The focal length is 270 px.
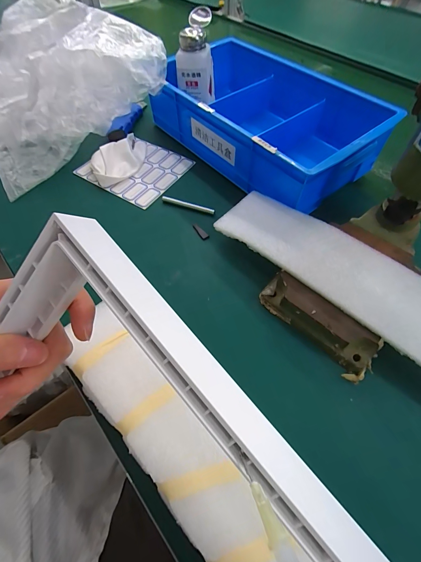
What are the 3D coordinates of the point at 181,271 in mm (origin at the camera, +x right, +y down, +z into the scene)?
(-36, -12, 334)

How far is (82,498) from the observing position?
0.323 metres

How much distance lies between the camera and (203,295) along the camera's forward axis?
0.315 m

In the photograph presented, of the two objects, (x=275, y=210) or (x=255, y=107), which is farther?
(x=255, y=107)

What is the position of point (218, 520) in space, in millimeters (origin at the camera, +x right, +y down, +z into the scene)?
(5, 160, 181)

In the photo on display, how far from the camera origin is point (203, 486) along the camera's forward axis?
0.191 metres

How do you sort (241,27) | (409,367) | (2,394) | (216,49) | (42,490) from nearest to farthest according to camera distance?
(2,394), (409,367), (42,490), (216,49), (241,27)

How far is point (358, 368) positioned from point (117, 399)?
223 millimetres

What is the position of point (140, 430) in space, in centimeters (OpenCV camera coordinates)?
(-5.4, 11.4, 20.7)

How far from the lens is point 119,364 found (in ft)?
0.763

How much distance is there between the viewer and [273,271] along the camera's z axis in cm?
31.7

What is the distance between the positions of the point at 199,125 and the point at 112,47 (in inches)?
5.85

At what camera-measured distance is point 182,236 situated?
363 millimetres

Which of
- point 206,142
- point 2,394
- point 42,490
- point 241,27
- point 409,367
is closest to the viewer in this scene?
point 2,394

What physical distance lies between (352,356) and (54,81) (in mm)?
504

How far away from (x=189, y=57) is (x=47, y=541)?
631 millimetres

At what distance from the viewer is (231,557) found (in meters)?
0.177

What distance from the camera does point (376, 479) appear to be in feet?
0.720

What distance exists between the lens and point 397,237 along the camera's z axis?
1.010 feet

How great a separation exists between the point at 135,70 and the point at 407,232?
1.342 feet

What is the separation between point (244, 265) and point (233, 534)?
0.242m

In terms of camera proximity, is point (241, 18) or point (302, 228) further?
point (241, 18)

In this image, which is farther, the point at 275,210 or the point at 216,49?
the point at 216,49
